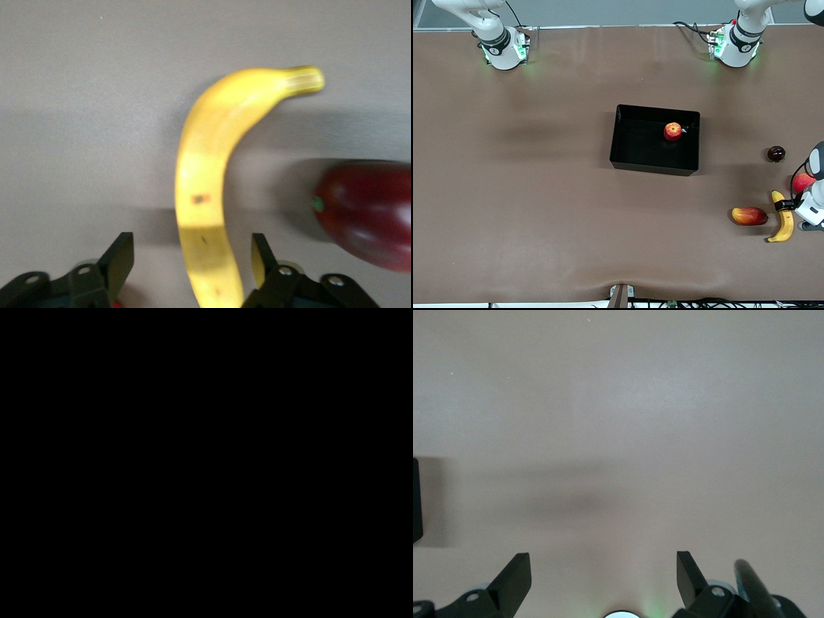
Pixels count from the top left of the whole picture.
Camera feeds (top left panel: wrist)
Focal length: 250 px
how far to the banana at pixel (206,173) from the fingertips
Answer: 53mm.
